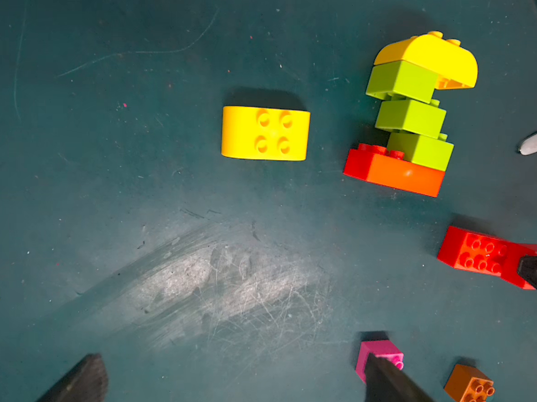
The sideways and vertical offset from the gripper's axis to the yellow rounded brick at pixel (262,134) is 0.017 metres right and 0.033 metres up.
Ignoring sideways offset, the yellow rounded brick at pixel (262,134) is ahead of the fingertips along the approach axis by 0.139 metres.
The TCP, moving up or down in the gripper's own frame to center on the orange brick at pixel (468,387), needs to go 0.211 metres down.
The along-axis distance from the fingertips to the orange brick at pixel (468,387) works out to 0.136 metres.
